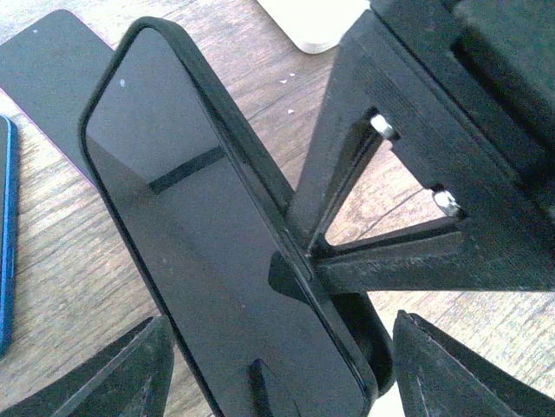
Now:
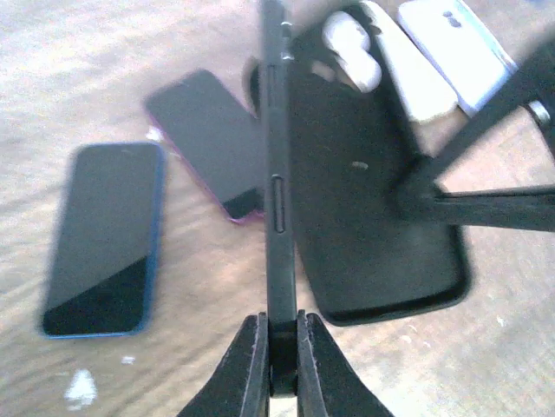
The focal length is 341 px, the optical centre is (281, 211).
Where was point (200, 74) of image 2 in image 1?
[57, 15]
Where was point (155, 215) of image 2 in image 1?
[8, 208]
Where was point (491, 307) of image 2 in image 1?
hidden
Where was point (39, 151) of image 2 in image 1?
out of view
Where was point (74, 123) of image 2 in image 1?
out of view
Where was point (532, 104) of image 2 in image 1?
moved
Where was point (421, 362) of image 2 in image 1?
hidden
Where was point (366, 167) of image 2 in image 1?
moved
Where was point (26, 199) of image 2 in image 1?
out of view
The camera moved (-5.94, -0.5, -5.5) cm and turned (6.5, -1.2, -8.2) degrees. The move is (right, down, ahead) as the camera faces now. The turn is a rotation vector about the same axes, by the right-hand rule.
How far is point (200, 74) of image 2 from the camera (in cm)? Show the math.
In image 1: (57, 15)
Lens distortion: small
With the camera's turn undone = (57, 15) rotated by (-6.5, 1.2, 8.2) degrees = (105, 39)
Shift in x = 105 - 200 = -95 px
Pixels from centre = 105 - 281 = -176 px
Depth = (focal length · move right - pixels from centre · move ahead) / shift = (341 · (-5.94) - (-176) · (-5.5)) / (-95) = (-2025.54 - 968) / (-95) = -2993.54 / (-95) = 31.5 cm
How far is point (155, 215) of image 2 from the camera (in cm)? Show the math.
In image 1: (8, 208)
Lens distortion: small
With the camera's turn undone = (8, 208) rotated by (-6.5, 1.2, 8.2) degrees = (20, 209)
Shift in x = 20 - 155 = -135 px
Pixels from centre = 20 - 281 = -261 px
Depth = (focal length · move right - pixels from centre · move ahead) / shift = (341 · (-5.94) - (-261) · (-5.5)) / (-135) = (-2025.54 - 1435.5) / (-135) = -3461.04 / (-135) = 25.6 cm
